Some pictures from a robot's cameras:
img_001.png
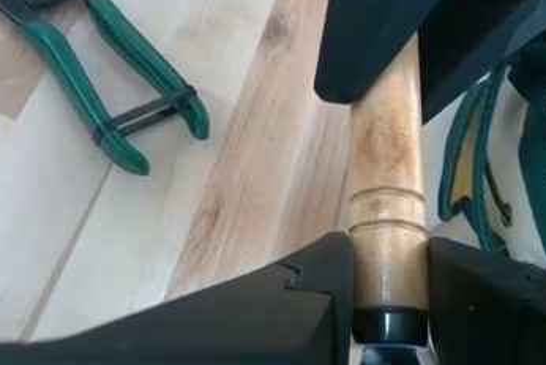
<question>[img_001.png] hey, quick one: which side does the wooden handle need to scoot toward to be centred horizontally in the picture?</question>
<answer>left</answer>
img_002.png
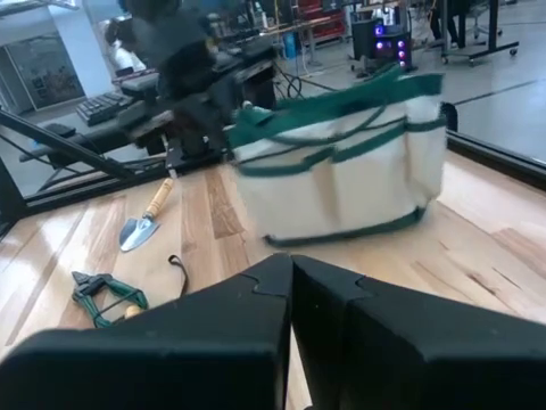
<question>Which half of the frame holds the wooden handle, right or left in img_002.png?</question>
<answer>left</answer>
